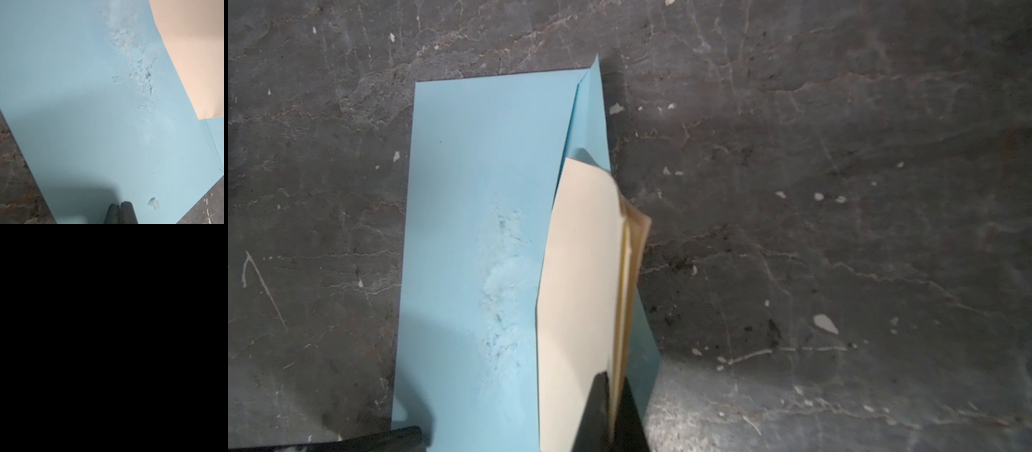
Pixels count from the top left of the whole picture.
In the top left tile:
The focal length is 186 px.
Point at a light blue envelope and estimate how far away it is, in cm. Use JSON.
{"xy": [85, 67], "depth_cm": 9.3}
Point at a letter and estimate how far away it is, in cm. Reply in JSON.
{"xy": [217, 52], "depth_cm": 11.4}
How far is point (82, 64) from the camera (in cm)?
9.2
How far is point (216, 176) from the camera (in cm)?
13.5
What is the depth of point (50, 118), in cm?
8.5
